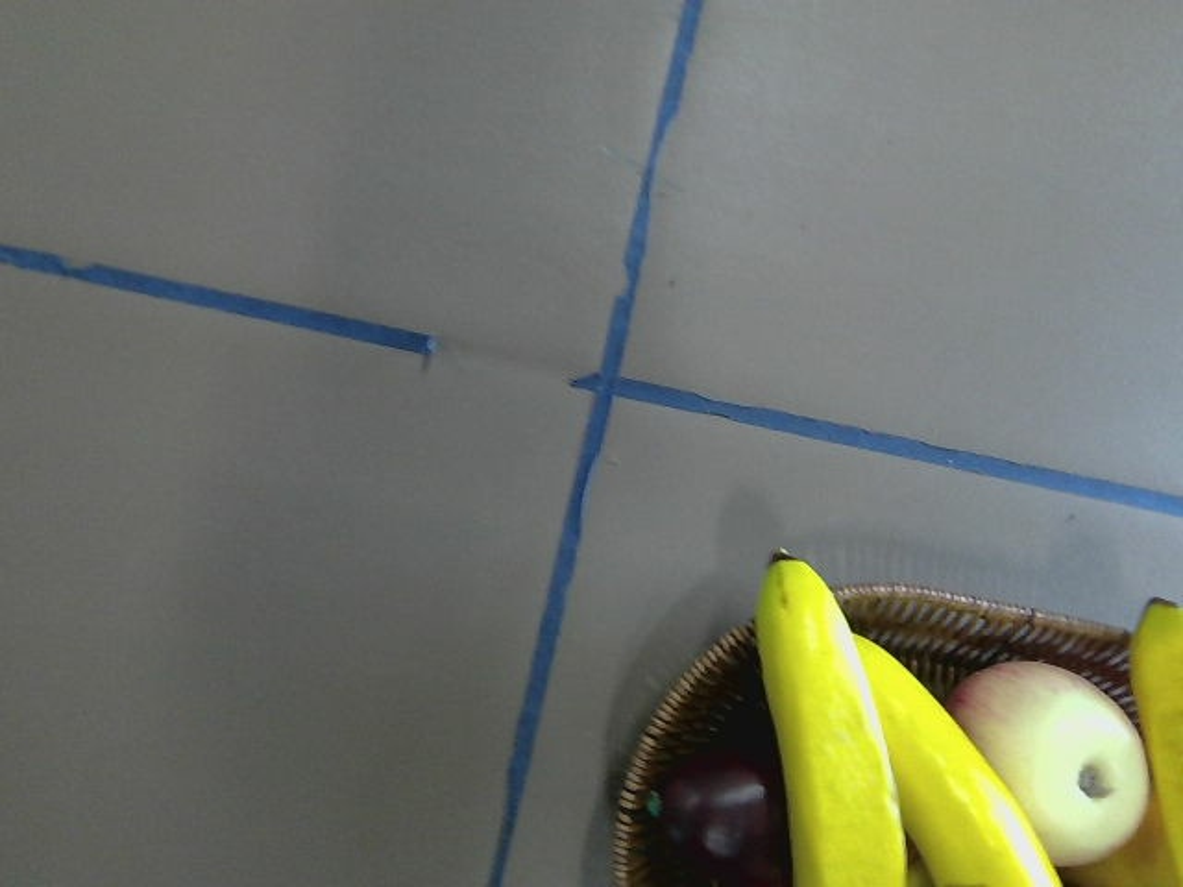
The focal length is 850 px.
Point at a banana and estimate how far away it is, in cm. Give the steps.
Position in the image: (840, 786)
Endpoints: (775, 729), (876, 714)
Apparent size = sqrt((876 - 775)**2 + (729 - 714)**2) = 102 px
Real size ~ 3.9 cm
Distance = focal length * real size / apparent size = 850 * 3.9 / 102 = 32.5 cm
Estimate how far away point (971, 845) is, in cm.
32.0
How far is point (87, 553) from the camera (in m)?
0.403
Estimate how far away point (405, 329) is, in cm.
42.0
